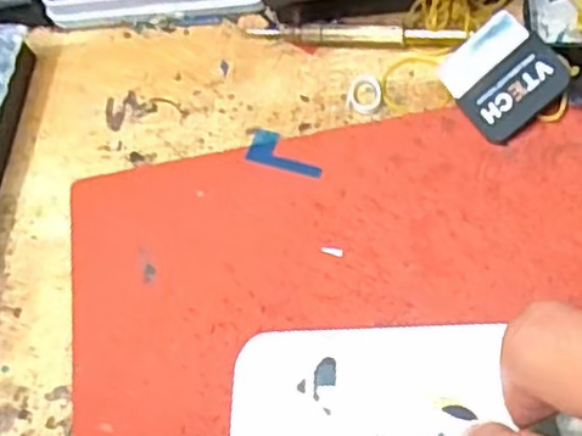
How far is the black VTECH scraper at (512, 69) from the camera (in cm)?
29.2
